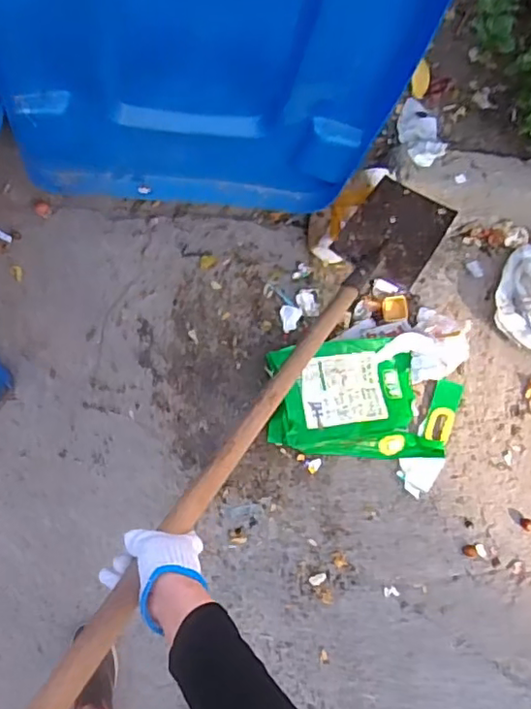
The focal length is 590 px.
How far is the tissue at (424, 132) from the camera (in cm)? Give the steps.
Edges: (406, 99), (430, 167)
Real size ≈ 17.6 cm
Size in the image = √((430 − 406)² + (167 − 99)²) = 72 px
Depth = focal length × real size ÷ size in the image = 590 × 17.6 ÷ 72 = 144.2 cm
